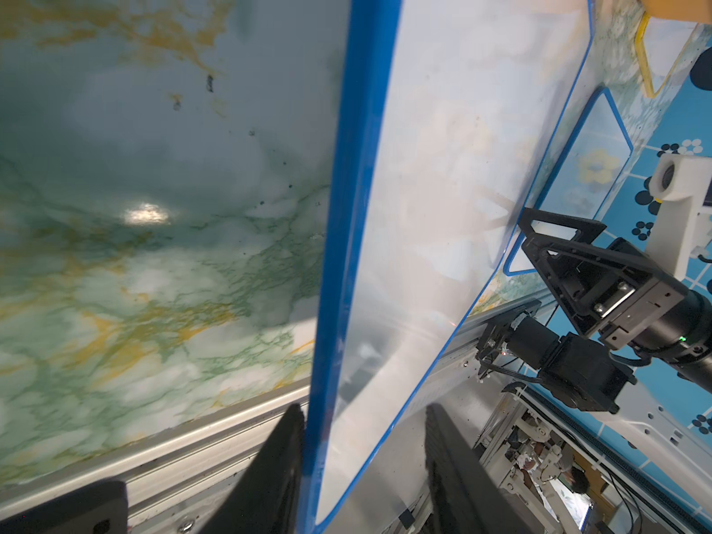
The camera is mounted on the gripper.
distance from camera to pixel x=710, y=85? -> It's about 52.4 cm away.
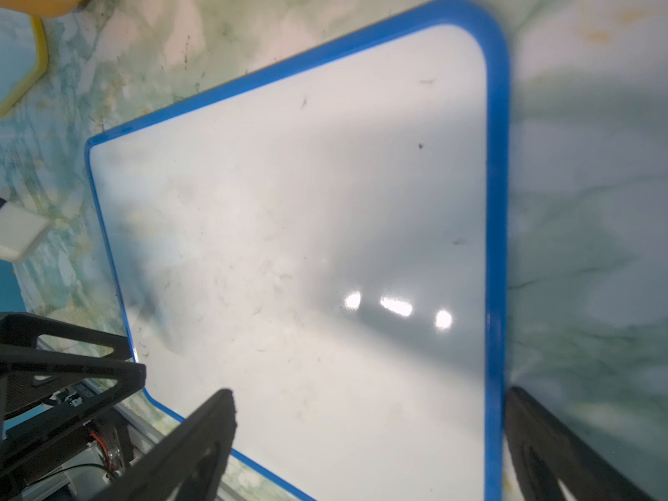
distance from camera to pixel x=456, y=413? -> It's about 10.3 cm away.
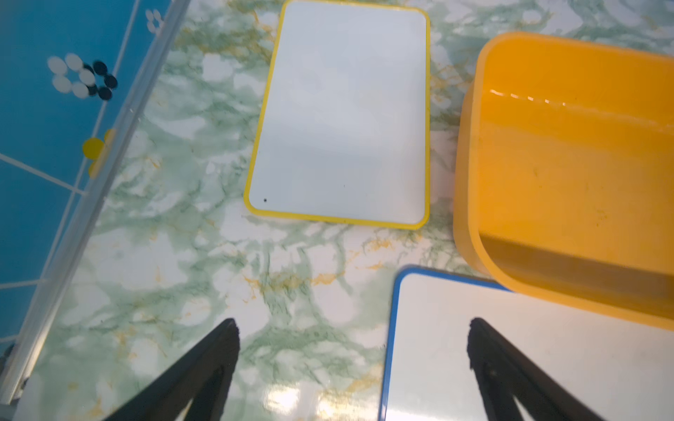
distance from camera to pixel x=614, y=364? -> It's about 23.7 cm away.
